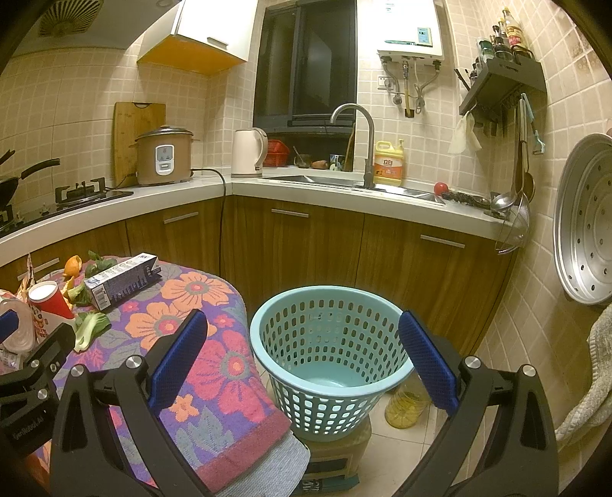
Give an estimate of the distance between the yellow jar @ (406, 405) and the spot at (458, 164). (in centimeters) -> Somewhere around 101 cm.
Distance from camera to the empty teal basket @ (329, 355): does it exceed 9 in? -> yes
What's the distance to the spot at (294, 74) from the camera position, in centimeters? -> 121 cm or so.
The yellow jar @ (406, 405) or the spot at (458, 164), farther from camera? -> I think the spot at (458, 164).
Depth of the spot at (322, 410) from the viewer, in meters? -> It's about 0.27 m away.
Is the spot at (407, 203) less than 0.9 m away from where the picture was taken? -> yes
